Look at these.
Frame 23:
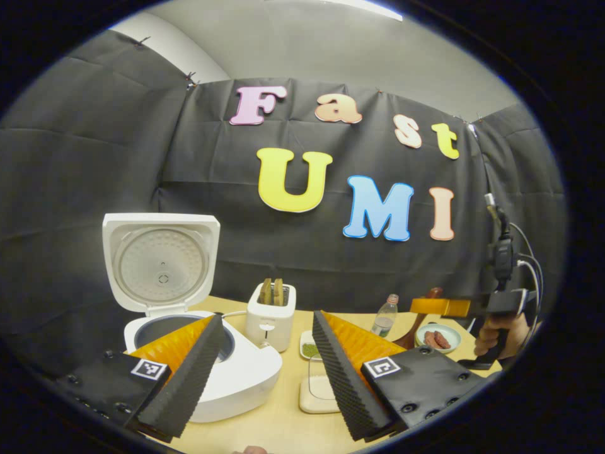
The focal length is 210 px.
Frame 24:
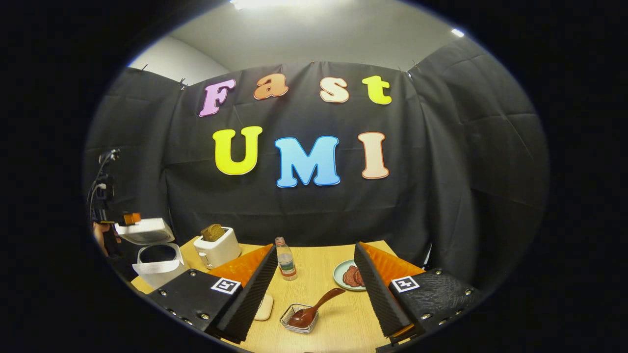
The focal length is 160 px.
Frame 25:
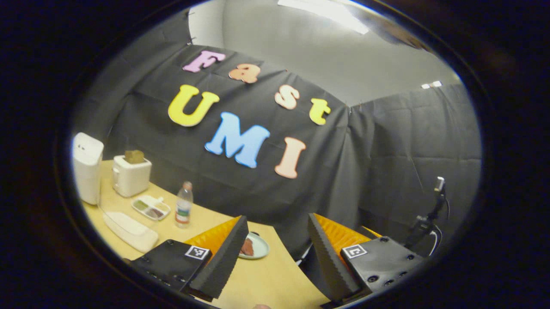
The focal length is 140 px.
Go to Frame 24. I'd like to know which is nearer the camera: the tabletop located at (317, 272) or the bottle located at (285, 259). bottle
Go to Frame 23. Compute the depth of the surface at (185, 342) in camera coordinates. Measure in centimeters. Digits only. 8.4
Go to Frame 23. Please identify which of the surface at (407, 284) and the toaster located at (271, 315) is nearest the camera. toaster located at (271, 315)
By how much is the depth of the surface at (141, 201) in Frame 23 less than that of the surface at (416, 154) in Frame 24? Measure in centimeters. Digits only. 13.1
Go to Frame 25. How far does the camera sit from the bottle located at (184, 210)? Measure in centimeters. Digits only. 33.6
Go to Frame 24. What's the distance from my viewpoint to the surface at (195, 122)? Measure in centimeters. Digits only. 76.3
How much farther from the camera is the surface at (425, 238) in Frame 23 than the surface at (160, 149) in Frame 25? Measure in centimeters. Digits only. 36.5
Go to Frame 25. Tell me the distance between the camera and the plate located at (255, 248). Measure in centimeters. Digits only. 40.6
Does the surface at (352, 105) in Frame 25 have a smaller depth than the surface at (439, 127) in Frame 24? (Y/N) N
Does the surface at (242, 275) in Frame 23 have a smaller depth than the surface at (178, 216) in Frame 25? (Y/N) N
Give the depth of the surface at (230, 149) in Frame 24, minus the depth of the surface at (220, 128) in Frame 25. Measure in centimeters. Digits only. 16.6
